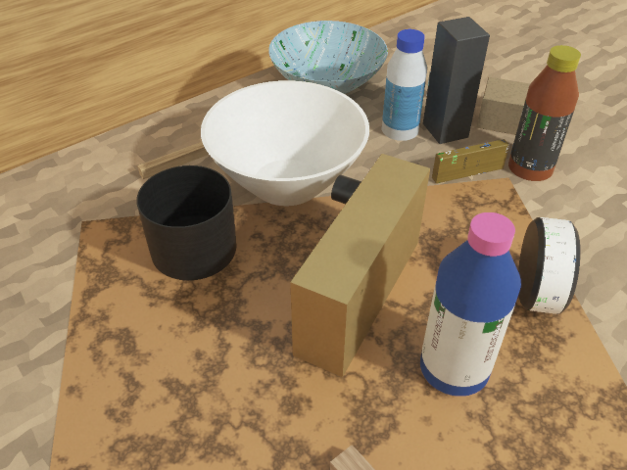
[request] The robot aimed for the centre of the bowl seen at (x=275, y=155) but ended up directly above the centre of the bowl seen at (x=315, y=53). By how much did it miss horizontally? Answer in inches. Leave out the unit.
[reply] 8.4
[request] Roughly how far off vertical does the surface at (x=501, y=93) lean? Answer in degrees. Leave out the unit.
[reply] 90
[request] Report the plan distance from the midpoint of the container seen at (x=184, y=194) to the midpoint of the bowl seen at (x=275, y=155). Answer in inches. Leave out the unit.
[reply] 5.4
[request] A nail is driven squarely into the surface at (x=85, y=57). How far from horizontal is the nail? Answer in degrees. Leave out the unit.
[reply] 0
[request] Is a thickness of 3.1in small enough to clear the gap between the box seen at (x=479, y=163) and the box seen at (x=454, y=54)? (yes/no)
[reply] no
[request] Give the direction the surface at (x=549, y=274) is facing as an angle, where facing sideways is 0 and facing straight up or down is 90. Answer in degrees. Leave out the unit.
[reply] 35
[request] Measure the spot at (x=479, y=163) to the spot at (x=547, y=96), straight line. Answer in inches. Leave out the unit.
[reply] 4.1
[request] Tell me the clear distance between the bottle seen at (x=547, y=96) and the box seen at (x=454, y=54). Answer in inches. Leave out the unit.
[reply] 2.3
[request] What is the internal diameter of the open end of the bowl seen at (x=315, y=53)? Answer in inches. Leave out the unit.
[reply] 6.0
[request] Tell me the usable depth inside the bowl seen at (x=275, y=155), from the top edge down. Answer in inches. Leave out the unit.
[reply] 2.9
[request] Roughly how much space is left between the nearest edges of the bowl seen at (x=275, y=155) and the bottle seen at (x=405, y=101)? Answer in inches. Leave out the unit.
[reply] 2.4
